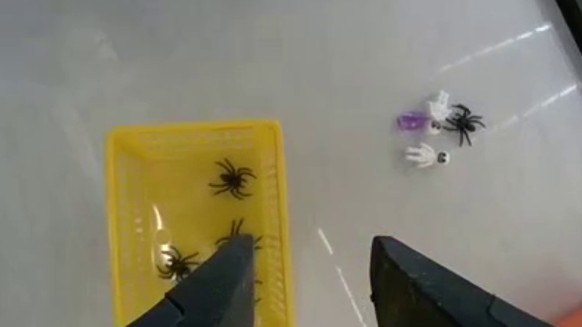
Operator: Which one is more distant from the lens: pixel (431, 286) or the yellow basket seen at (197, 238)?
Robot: The yellow basket seen at (197, 238)
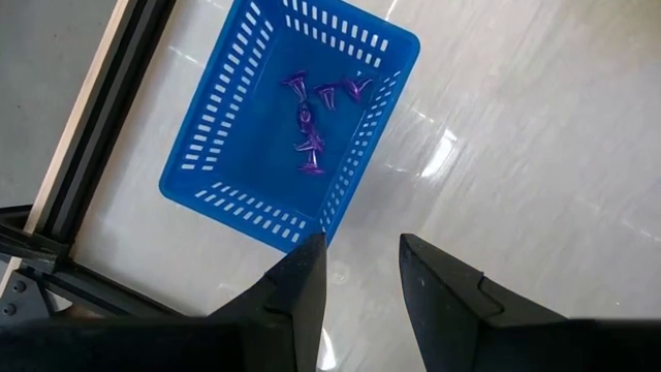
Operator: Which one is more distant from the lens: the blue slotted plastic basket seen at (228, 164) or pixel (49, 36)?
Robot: Pixel (49, 36)
